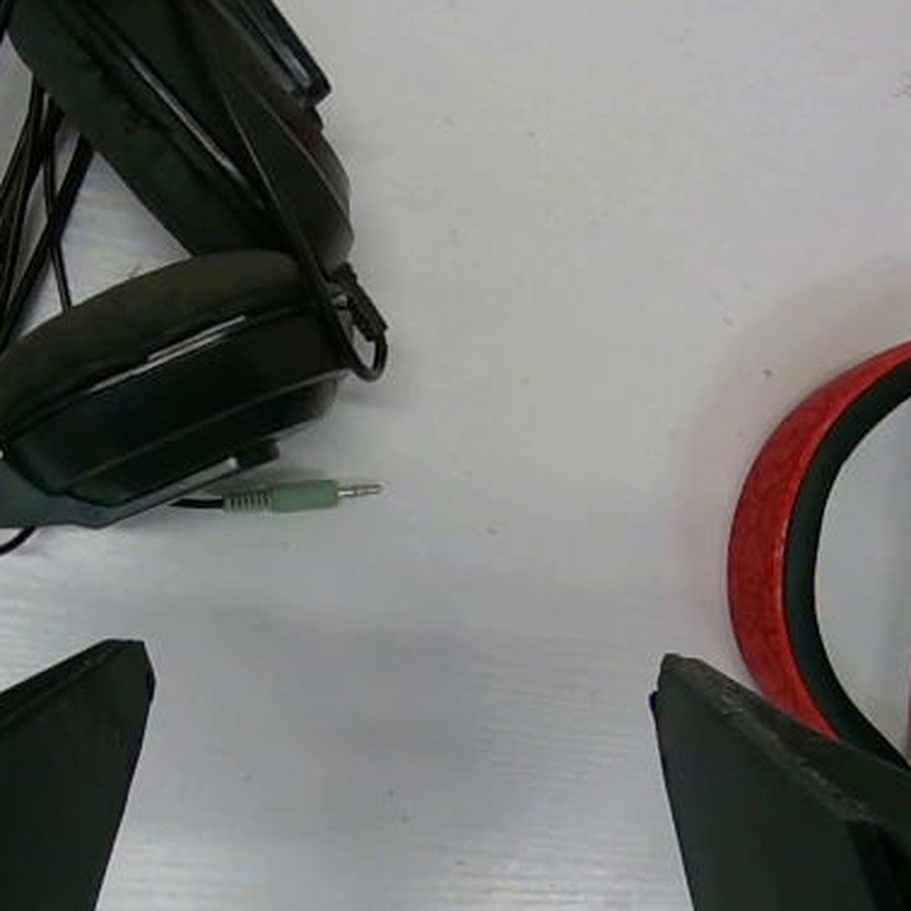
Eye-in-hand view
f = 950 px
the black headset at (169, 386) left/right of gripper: left
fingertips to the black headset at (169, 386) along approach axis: 7.6 centimetres
